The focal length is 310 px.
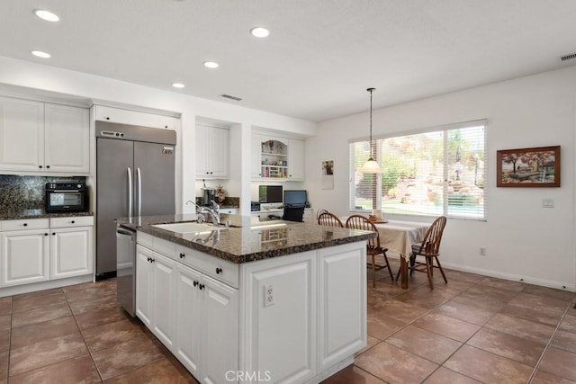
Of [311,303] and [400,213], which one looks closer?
[311,303]

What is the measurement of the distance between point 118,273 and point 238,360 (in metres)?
2.01

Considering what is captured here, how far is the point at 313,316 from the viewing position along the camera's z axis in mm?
1780

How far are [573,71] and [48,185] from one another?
6317 mm

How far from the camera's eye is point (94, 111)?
12.8ft

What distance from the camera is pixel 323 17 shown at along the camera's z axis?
2539 mm

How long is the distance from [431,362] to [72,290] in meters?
3.80

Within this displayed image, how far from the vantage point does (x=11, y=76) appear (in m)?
3.32

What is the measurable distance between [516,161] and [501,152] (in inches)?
8.0

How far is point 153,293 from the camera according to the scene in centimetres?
233

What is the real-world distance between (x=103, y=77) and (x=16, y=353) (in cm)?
306

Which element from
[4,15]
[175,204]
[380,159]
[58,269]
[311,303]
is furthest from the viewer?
[380,159]

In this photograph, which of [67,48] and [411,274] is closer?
[67,48]

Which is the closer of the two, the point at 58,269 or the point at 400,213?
the point at 58,269

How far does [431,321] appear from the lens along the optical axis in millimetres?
2783

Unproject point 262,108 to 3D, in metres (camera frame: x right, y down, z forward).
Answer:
(-0.45, -1.45, 5.42)

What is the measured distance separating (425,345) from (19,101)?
487 cm

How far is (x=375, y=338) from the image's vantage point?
2.46 meters

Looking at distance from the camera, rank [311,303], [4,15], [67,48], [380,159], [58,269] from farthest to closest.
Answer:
1. [380,159]
2. [58,269]
3. [67,48]
4. [4,15]
5. [311,303]

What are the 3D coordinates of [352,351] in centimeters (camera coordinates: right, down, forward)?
(42, 103, 202)

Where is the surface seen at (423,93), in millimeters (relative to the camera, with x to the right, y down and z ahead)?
(1996, -1446, 4598)

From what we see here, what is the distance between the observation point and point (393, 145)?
534cm

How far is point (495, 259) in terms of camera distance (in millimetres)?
4176
